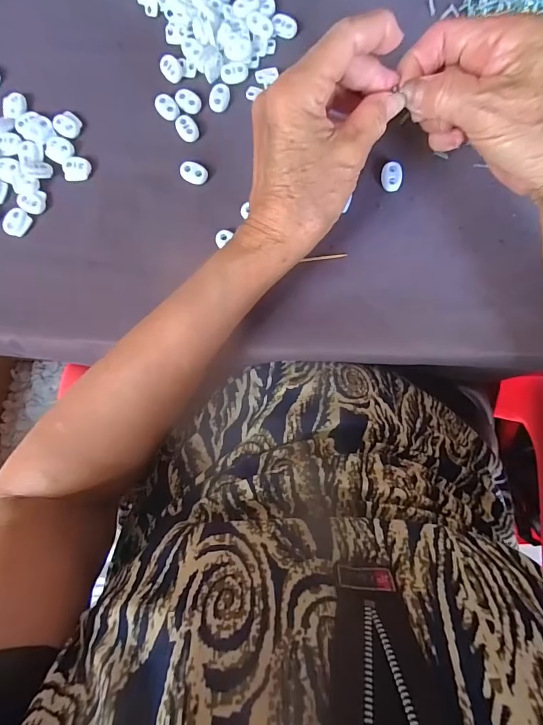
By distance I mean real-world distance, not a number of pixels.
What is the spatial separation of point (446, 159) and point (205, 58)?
21.1 cm

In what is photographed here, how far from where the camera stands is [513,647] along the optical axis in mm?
152

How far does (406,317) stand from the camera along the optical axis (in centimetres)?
30.5

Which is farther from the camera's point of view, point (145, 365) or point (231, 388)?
point (231, 388)

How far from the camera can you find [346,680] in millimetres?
142

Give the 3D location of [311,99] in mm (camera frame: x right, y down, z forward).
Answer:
(20, -135, 200)

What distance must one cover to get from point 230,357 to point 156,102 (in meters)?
0.219

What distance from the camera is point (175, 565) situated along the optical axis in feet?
0.612

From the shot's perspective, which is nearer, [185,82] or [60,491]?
[60,491]

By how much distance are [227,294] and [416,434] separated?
0.161m

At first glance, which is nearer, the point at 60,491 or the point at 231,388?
the point at 60,491

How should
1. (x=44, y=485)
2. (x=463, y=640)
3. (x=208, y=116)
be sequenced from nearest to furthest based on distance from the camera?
(x=463, y=640)
(x=44, y=485)
(x=208, y=116)

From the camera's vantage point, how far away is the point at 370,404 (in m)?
0.280

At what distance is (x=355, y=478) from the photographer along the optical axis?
224 millimetres

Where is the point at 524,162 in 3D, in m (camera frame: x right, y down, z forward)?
(0.142, -0.112, 0.219)

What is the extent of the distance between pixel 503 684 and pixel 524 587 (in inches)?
2.04

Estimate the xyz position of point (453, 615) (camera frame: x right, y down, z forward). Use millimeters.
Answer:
(76, 106, 163)

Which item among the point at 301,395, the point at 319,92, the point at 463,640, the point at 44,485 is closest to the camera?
the point at 463,640

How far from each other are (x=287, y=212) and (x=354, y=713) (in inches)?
8.76

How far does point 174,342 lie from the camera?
9.34 inches

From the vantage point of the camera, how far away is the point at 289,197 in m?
0.216

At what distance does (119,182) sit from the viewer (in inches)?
12.50
